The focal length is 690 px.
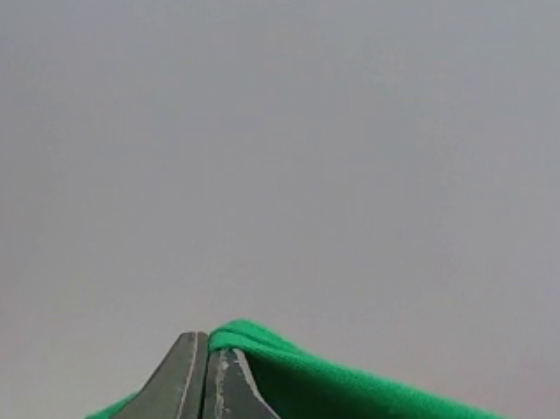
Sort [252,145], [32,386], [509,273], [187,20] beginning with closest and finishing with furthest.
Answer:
[187,20], [252,145], [32,386], [509,273]

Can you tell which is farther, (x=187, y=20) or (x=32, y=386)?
(x=32, y=386)

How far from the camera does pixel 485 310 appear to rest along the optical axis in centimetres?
92.8

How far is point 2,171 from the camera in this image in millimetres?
727

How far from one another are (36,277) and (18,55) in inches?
10.09

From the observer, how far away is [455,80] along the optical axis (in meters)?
0.773

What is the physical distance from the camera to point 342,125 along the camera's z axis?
2.543ft

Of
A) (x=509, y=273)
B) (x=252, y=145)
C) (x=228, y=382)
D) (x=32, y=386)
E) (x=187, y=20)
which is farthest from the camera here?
(x=509, y=273)

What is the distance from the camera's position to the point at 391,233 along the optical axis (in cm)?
84.9

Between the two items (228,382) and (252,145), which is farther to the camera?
(252,145)

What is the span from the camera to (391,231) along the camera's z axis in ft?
2.780

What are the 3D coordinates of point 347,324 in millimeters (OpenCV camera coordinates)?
(87, 151, 896)

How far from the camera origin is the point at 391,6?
0.724 meters

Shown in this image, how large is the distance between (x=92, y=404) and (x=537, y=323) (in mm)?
610

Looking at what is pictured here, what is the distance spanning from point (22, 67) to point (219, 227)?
0.907 ft

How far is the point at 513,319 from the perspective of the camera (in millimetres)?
944

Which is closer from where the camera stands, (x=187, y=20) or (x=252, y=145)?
(x=187, y=20)

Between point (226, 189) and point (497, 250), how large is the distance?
0.360 metres

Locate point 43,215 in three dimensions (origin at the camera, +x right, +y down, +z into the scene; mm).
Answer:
(-265, 7, 755)

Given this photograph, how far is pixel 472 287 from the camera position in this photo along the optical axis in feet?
2.975

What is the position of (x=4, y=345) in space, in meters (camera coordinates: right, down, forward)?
(-0.336, 0.166, 0.812)

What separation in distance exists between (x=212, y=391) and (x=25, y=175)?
2.247ft

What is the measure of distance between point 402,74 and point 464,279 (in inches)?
11.57
